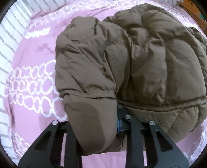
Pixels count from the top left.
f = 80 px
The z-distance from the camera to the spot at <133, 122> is 62 millimeters.
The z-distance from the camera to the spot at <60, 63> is 75 millimeters.
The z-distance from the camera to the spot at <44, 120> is 143 millimeters.
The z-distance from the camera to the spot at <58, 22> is 235 millimeters.
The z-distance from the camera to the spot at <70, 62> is 74 millimeters.
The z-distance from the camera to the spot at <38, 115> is 146 millimeters.
